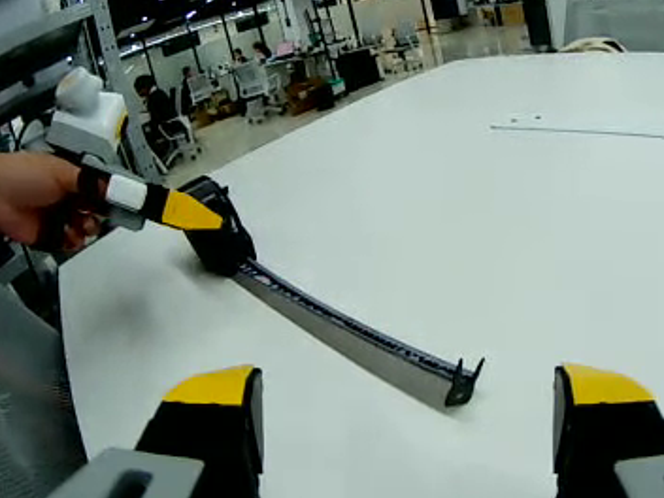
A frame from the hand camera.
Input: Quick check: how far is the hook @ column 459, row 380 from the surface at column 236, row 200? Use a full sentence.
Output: As the crow flies, the hook @ column 459, row 380 to the surface at column 236, row 200 is 42.5 centimetres.
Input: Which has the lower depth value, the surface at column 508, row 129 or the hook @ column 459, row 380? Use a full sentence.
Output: Checking the surface at column 508, row 129 against the hook @ column 459, row 380, the one with less depth is the hook @ column 459, row 380.
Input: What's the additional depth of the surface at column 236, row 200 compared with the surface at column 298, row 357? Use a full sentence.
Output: With the surface at column 298, row 357 set to zero depth, the surface at column 236, row 200 sits at 28.5 centimetres.
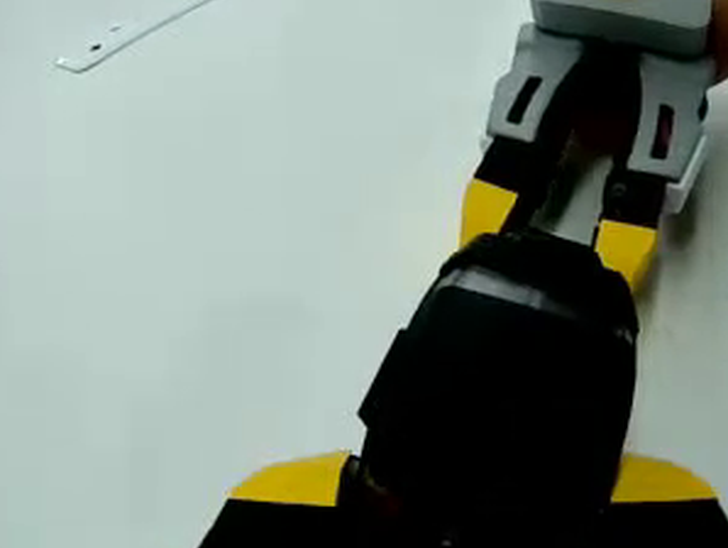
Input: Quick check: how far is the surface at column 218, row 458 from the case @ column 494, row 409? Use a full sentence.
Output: As the crow flies, the surface at column 218, row 458 to the case @ column 494, row 409 is 11.0 centimetres.
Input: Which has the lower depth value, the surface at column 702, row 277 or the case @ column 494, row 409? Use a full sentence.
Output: Checking the surface at column 702, row 277 against the case @ column 494, row 409, the one with less depth is the case @ column 494, row 409.
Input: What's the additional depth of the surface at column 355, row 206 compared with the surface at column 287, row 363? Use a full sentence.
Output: With the surface at column 287, row 363 set to zero depth, the surface at column 355, row 206 sits at 4.9 centimetres.
